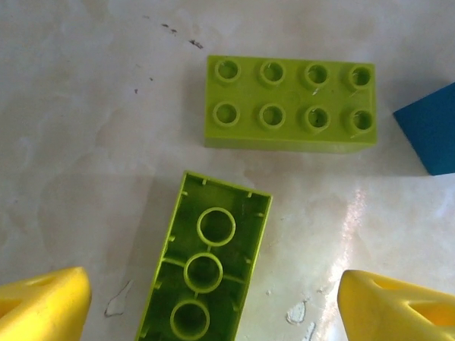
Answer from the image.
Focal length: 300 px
After turning the printed photo 180 degrees, which side of the yellow-green brick at (270,104) is the blue lego at (428,121) on, left or right? -> left
Which side of the yellow-green brick at (270,104) is the inner side, facing the blue lego at (428,121), in the image, right or left? -> right
